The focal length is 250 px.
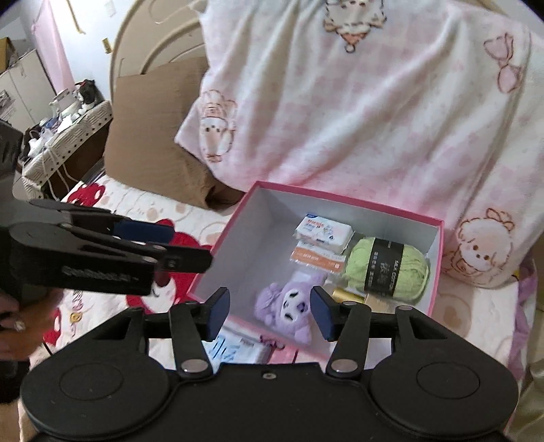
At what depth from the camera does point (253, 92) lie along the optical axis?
13.05 inches

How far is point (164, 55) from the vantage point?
0.543m

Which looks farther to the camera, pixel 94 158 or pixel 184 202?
pixel 94 158

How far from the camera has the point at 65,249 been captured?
85 mm

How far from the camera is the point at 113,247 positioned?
11.7cm

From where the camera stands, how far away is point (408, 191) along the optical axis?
0.996 ft

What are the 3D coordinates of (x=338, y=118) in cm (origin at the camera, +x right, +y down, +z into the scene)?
(9.3, -15.7, 30.6)

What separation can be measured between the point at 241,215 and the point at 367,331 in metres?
0.322

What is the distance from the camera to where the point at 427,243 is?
31.3 centimetres

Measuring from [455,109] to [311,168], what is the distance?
231 millimetres

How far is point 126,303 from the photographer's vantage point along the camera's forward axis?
1.493 ft

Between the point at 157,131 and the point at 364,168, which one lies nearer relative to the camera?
the point at 364,168

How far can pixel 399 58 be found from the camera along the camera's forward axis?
0.210m

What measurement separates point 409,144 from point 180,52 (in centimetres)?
60.6

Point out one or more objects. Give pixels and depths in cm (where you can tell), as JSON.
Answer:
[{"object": "flat blue-white packet", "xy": [235, 349], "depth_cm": 34.8}, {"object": "purple plush", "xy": [289, 305], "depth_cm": 34.1}, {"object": "cluttered side table", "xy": [64, 115]}, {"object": "green yarn ball", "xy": [388, 269], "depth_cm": 29.8}]

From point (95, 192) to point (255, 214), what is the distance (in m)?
0.692

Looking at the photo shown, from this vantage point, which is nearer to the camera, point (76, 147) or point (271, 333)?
point (271, 333)

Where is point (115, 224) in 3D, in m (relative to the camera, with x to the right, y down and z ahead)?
(-0.130, -0.009, 0.185)
